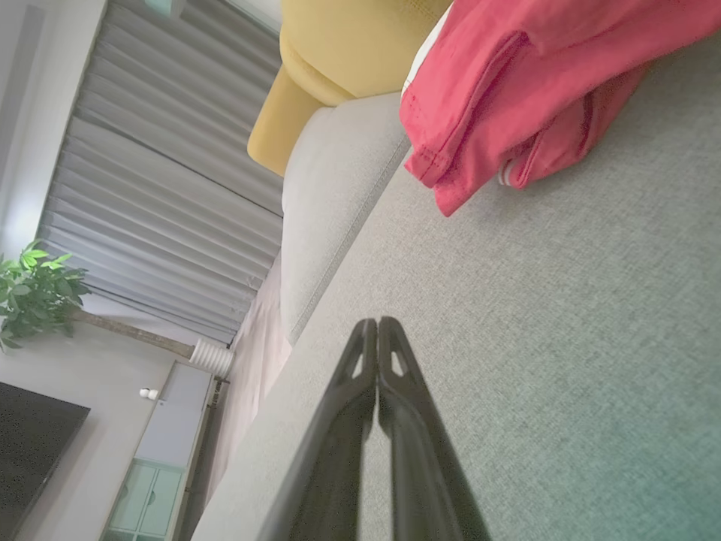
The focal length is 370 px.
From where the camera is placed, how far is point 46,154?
3193 mm

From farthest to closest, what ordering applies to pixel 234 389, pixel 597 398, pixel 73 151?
pixel 73 151
pixel 234 389
pixel 597 398

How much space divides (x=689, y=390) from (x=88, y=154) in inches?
167.42

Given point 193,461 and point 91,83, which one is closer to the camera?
point 193,461

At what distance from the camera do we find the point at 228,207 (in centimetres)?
384.3

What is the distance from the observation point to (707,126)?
137 millimetres

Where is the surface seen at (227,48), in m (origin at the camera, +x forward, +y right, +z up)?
(3.371, -1.148, 1.925)

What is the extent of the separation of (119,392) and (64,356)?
536 millimetres

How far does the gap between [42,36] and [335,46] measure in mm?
3341

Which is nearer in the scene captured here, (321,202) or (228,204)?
(321,202)

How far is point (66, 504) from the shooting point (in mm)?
2050

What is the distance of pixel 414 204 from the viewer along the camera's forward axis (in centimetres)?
32.7

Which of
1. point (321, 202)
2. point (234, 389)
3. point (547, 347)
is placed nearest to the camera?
point (547, 347)

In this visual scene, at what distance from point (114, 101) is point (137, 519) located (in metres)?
3.241

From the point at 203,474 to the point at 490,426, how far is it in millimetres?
3058

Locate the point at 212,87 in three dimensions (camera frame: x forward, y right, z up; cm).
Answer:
(344.9, -131.2, 162.6)

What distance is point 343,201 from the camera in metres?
0.703

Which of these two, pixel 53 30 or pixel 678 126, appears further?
pixel 53 30

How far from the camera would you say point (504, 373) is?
0.546ft

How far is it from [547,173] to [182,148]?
155.29 inches

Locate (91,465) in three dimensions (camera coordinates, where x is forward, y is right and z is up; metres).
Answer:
(2.334, -1.766, -1.275)

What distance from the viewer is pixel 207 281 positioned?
4068mm

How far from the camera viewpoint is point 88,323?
340.6 cm
